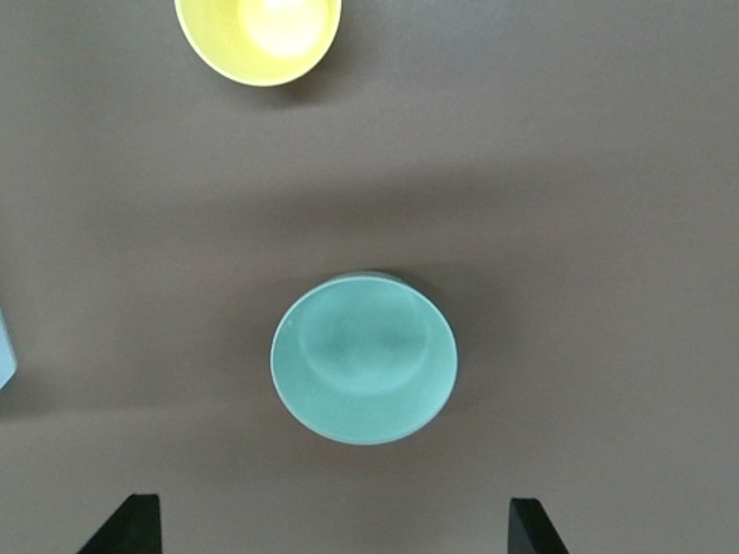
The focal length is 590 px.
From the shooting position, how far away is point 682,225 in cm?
38.8

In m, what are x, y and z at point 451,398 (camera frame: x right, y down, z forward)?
(0.061, 0.091, 0.438)

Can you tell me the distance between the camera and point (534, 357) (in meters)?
0.425

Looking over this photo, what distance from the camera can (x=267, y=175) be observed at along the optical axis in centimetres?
37.9

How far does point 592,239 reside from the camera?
39.3 centimetres

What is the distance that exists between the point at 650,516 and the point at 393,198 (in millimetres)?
341

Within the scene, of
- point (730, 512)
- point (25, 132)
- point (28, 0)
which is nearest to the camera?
point (28, 0)

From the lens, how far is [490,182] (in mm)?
380

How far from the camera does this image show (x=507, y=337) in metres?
0.420

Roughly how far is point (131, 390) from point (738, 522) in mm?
498

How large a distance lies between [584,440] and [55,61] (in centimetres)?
44.9

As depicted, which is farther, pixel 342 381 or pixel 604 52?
pixel 342 381

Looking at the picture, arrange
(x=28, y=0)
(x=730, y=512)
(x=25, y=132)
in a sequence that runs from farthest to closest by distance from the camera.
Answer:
1. (x=730, y=512)
2. (x=25, y=132)
3. (x=28, y=0)

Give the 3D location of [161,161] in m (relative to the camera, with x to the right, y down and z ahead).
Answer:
(-0.133, -0.073, 0.376)

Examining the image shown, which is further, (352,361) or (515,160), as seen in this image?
(352,361)

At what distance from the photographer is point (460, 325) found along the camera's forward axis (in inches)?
16.41

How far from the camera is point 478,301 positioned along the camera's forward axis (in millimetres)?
410

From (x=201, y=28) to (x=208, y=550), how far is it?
1.347ft

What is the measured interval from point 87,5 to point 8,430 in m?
0.318

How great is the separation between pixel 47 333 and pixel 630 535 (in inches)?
19.09

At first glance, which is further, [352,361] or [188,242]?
[352,361]

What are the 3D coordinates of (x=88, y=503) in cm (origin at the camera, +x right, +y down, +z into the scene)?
(-23.0, 18.5, 47.7)

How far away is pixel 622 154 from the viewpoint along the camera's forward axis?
37.1 centimetres
